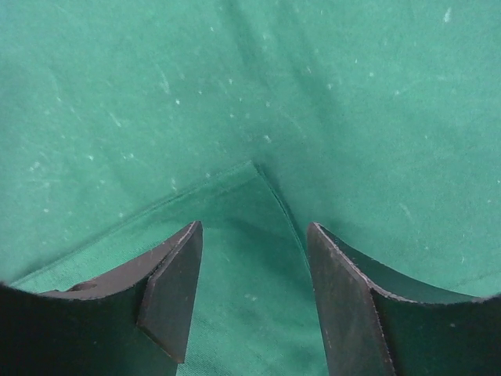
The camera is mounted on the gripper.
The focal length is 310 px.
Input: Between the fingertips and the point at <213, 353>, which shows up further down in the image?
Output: The point at <213, 353>.
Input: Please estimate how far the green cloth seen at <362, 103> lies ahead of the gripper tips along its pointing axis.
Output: Around 5.2 cm.
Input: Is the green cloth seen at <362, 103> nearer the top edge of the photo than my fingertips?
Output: Yes.
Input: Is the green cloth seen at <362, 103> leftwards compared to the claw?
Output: No.
